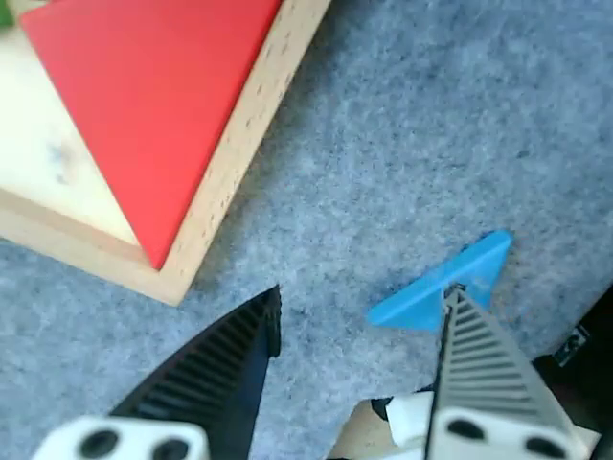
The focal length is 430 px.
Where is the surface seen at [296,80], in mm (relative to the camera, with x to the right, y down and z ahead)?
(-3, -38, 108)

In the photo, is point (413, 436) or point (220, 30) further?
point (413, 436)

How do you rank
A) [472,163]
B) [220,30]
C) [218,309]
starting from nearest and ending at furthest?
[220,30] < [472,163] < [218,309]

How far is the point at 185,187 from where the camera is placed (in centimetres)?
11.2

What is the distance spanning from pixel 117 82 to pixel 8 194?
0.049 metres

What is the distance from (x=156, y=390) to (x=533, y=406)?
0.071 metres

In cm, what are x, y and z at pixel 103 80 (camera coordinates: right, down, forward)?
(-4.7, -3.5, 10.1)

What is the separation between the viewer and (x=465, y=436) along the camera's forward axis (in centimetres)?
7.2

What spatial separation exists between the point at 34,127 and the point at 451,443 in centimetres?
12.0

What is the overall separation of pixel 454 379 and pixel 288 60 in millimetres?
77

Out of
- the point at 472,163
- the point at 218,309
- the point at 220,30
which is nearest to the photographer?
the point at 220,30

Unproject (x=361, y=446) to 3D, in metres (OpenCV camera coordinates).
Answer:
(0.021, 0.083, 0.167)

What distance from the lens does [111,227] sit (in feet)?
0.408

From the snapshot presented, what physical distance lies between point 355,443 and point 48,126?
5.85 inches

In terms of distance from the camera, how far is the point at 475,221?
124 millimetres

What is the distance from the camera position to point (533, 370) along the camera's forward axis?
8.7cm

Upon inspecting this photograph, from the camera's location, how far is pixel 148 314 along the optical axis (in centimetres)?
14.2

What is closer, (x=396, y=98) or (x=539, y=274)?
(x=396, y=98)

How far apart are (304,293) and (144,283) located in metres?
0.048

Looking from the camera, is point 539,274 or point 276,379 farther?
point 276,379

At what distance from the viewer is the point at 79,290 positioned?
0.139m

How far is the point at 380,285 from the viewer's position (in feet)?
0.442

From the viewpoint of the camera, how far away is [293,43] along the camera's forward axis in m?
0.098
